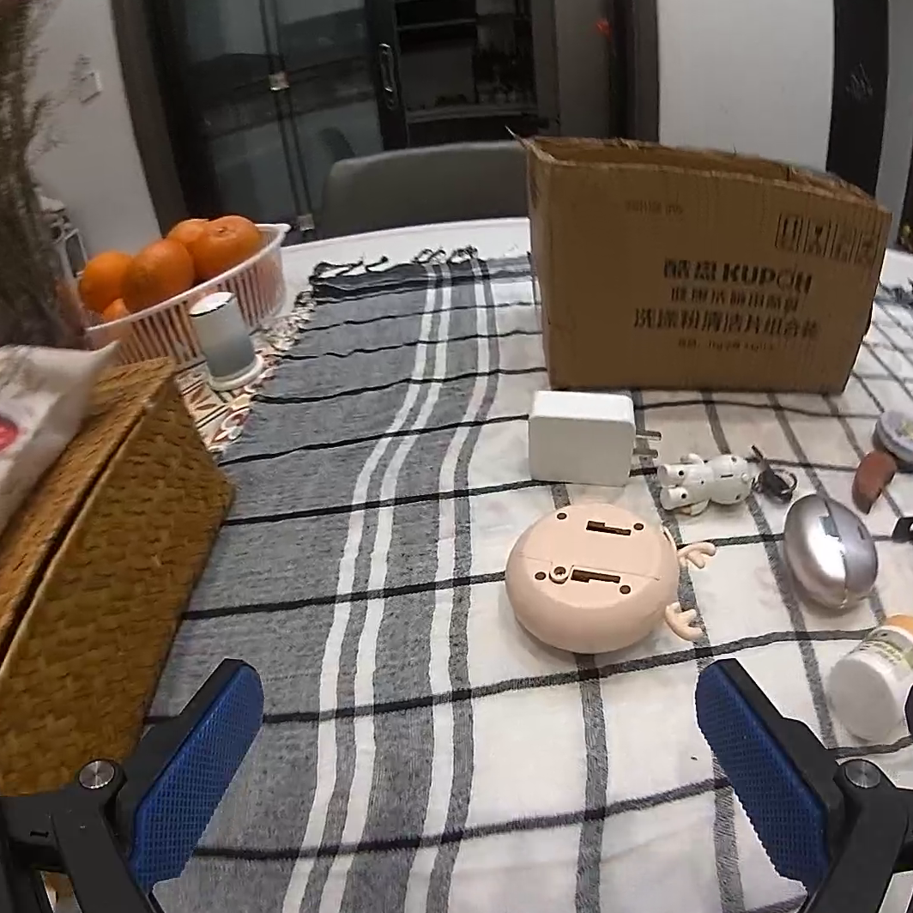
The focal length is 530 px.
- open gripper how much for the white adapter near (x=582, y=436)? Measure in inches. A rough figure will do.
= 2
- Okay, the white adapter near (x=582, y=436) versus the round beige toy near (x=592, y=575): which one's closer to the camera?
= round beige toy
